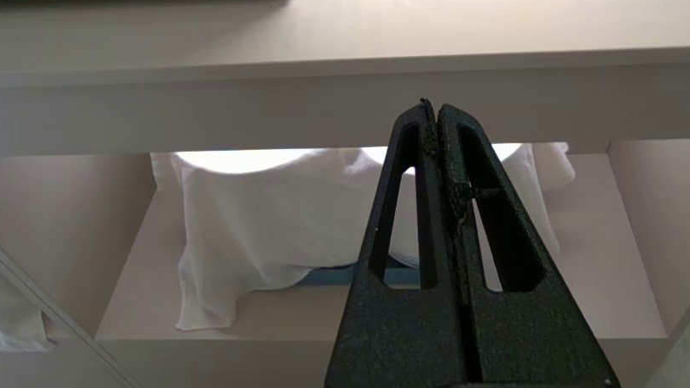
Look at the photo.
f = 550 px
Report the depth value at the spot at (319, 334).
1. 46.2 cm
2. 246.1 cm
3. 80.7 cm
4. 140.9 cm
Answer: 3
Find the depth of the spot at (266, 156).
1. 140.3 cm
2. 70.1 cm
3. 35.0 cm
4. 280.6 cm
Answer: 2
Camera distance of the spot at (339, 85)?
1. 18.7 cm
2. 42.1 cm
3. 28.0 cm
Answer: 2
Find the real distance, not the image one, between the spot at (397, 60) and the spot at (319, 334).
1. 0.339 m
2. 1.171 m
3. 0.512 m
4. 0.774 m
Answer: 3
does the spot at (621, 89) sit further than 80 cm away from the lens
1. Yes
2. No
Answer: 2
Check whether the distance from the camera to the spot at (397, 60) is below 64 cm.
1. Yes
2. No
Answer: 1
